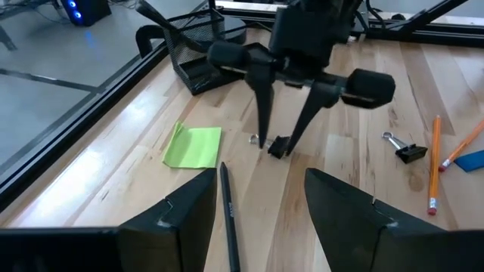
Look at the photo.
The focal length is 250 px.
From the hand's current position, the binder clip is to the right.
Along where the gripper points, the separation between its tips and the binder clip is 21.6 cm.
